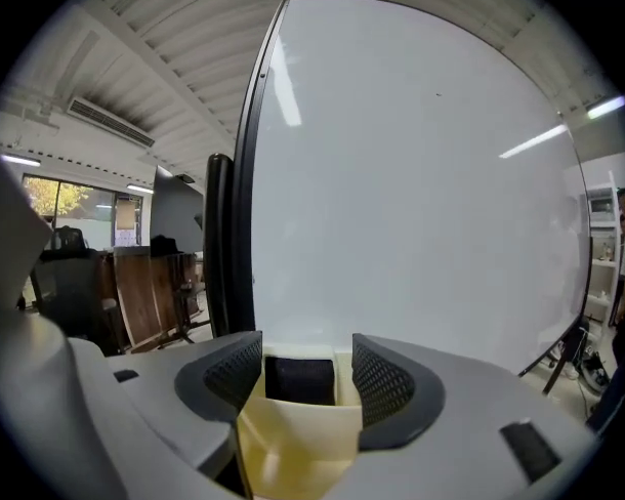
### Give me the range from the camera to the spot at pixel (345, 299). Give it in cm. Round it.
13

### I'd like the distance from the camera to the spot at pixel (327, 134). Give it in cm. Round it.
12

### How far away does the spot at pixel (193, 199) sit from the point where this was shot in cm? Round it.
135

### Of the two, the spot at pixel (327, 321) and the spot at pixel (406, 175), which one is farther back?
spot at pixel (327, 321)

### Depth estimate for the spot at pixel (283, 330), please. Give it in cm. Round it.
14

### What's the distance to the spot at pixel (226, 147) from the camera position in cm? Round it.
231

